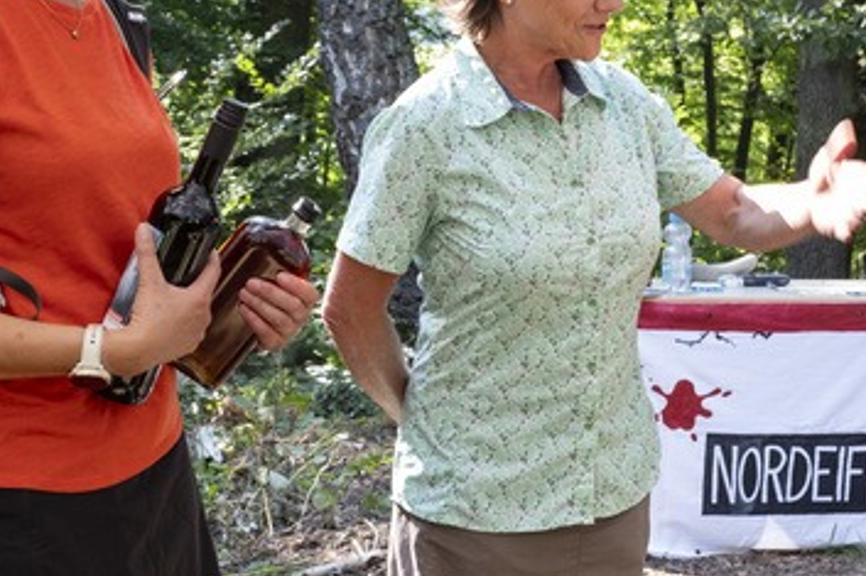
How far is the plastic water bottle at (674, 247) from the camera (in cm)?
603.1
